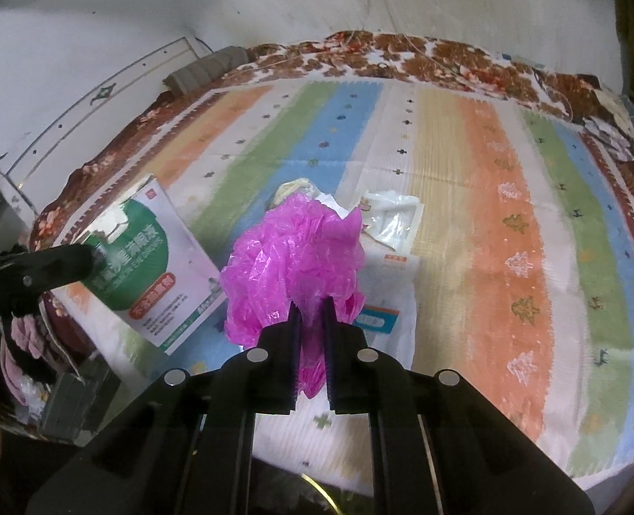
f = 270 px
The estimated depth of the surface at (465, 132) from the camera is 43.7 cm.
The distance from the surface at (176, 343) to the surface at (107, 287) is 6.5 cm.
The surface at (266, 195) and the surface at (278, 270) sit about 29.4 cm from each other.
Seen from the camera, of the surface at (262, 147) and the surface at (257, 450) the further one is the surface at (262, 147).
